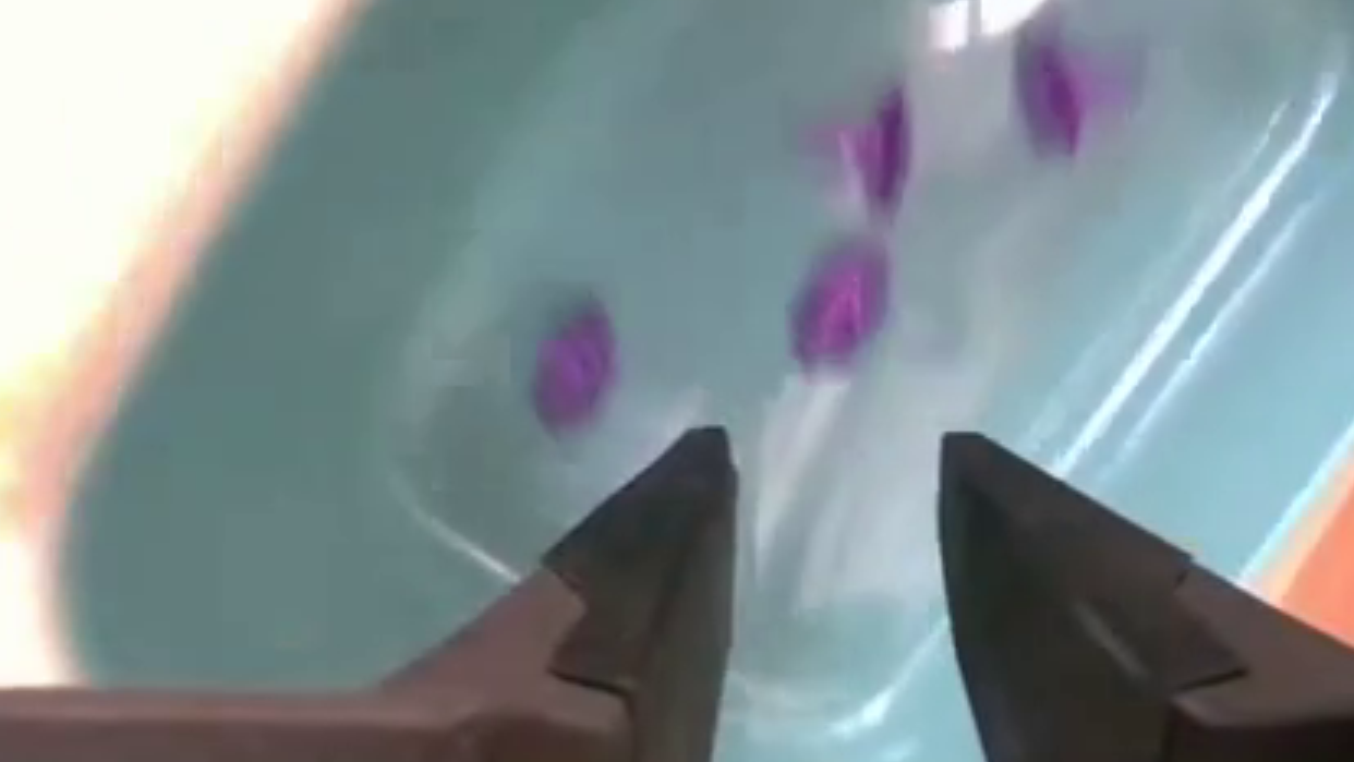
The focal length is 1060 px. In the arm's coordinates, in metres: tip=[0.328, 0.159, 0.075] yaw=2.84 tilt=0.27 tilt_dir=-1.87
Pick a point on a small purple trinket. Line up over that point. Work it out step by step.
Small purple trinket: at (845, 299)
Where the gripper would land: (810, 371)
Offset right in the image ≈ 0.007 m
Offset up in the image ≈ 0.013 m
Image right, in the arm's axes = (cos(yaw), sin(yaw)) = (cos(2.84), sin(2.84)) = (-0.955, 0.297)
Image up, in the arm's axes = (-sin(yaw), cos(yaw)) = (-0.297, -0.955)
Move = offset right × image right + offset up × image up = 0.007 × (-0.955, 0.297) + 0.013 × (-0.297, -0.955) = (-0.011, -0.010) m
New position = tip + move = (0.328, 0.159) + (-0.011, -0.010) = (0.317, 0.149) m
Distance to move = √((-0.011)² + (-0.010)²) = 0.015 m
Lined up already (within 0.02 m)? 0.015 < 0.02, so yes
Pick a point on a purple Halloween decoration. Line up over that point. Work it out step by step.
Purple Halloween decoration: at (871, 142)
Where the gripper would land: (810, 371)
Offset right in the image ≈ 0.010 m
Offset up in the image ≈ 0.041 m
Image right, in the arm's axes = (cos(yaw), sin(yaw)) = (cos(2.84), sin(2.84)) = (-0.955, 0.297)
Image up, in the arm's axes = (-sin(yaw), cos(yaw)) = (-0.297, -0.955)
Move = offset right × image right + offset up × image up = 0.010 × (-0.955, 0.297) + 0.041 × (-0.297, -0.955) = (-0.022, -0.036) m
New position = tip + move = (0.328, 0.159) + (-0.022, -0.036) = (0.306, 0.123) m
Distance to move = √((-0.022)² + (-0.036)²) = 0.042 m
Lined up already (within 0.02 m)? 0.042 ≥ 0.02, so no
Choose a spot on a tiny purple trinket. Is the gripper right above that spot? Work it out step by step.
Tiny purple trinket: at (1077, 83)
Where the gripper would land: (810, 371)
Offset right in the image ≈ 0.047 m
Offset up in the image ≈ 0.051 m
Image right, in the arm's axes = (cos(yaw), sin(yaw)) = (cos(2.84), sin(2.84)) = (-0.955, 0.297)
Image up, in the arm's axes = (-sin(yaw), cos(yaw)) = (-0.297, -0.955)
Move = offset right × image right + offset up × image up = 0.047 × (-0.955, 0.297) + 0.051 × (-0.297, -0.955) = (-0.060, -0.035) m
New position = tip + move = (0.328, 0.159) + (-0.060, -0.035) = (0.268, 0.124) m
Distance to move = √((-0.060)² + (-0.035)²) = 0.069 m
Lined up (within 0.02 m)? 0.069 ≥ 0.02, so no
